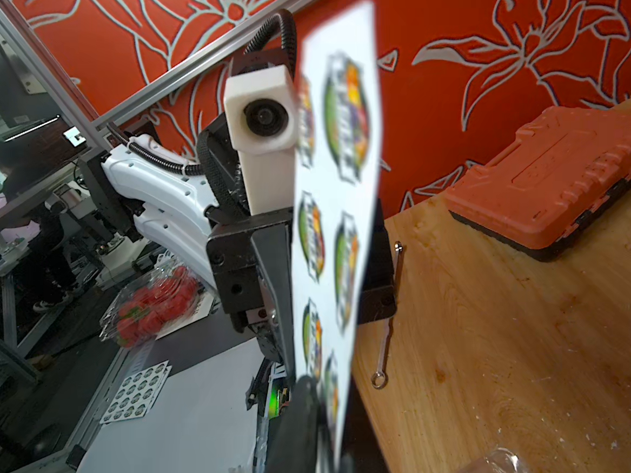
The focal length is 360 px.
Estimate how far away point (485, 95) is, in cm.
70.8
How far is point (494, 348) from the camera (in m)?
0.42
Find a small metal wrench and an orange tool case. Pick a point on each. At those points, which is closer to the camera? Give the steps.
Small metal wrench: pixel (378, 379), depth ≈ 46.3 cm
Orange tool case: pixel (577, 157), depth ≈ 51.8 cm
Comparison: 46.3 < 51.8
Closer to the camera: small metal wrench
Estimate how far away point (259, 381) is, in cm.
55.0
